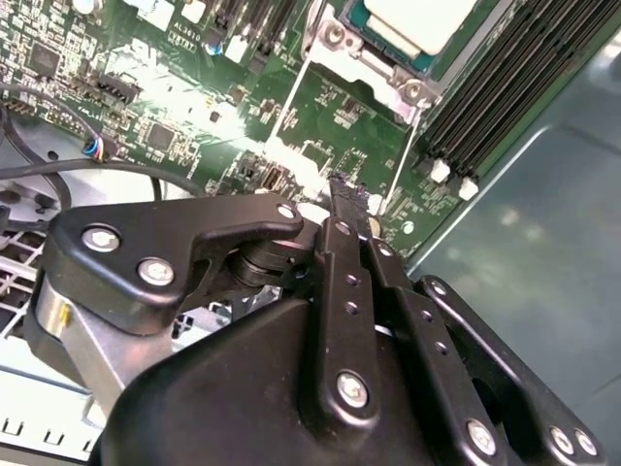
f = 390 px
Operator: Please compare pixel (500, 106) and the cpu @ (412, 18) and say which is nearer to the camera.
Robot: cpu @ (412, 18)
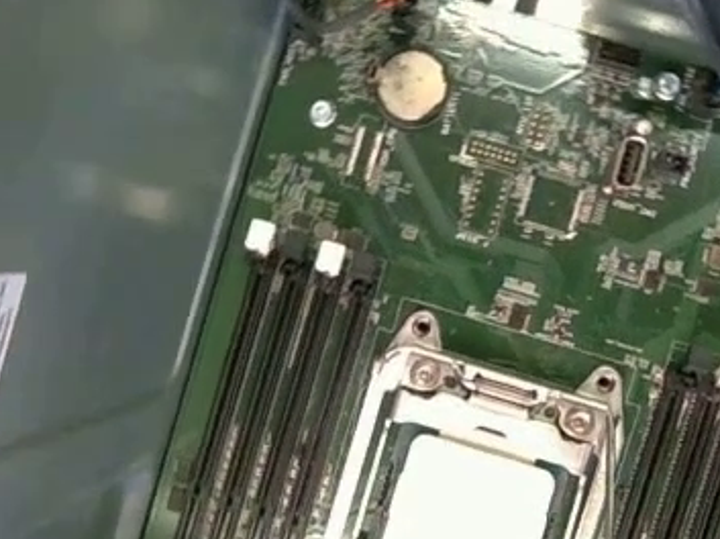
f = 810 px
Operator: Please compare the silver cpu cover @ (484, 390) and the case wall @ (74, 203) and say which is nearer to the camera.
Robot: case wall
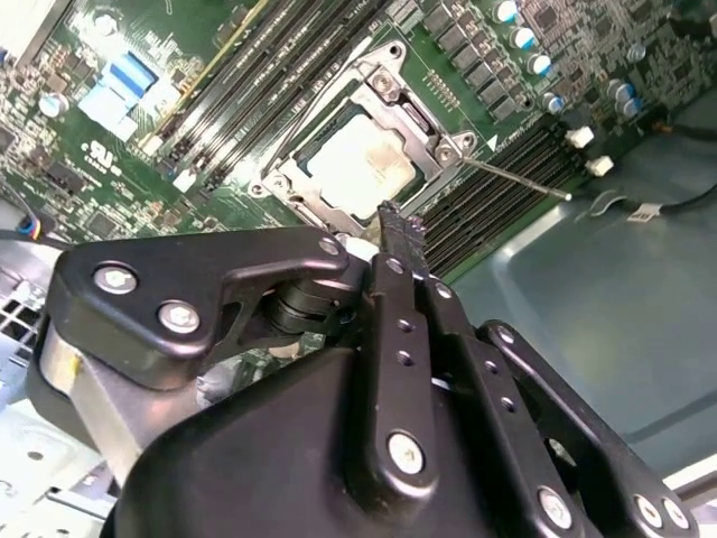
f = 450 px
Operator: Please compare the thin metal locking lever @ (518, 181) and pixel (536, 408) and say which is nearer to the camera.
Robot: pixel (536, 408)
